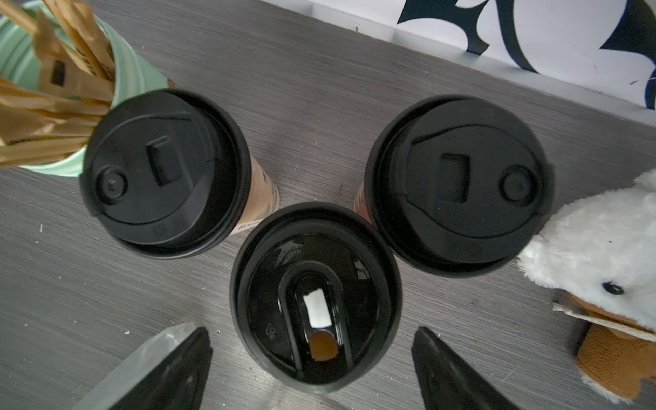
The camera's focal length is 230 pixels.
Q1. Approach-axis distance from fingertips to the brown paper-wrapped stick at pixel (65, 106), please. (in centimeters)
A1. Approx. 6.1 centimeters.

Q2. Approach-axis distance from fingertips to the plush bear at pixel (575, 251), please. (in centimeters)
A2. Approx. 11.7 centimeters.

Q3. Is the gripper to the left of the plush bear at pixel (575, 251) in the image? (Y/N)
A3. Y.

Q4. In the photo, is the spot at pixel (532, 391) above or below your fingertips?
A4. In the photo, the spot at pixel (532, 391) is below the fingertips.

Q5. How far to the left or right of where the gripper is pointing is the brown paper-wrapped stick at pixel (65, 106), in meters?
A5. About 0.128 meters to the left.

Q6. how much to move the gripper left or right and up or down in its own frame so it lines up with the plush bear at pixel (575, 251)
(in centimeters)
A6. Move the gripper 24.5 centimeters to the right and 4.4 centimeters down.

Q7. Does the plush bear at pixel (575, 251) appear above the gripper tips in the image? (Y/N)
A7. Y.

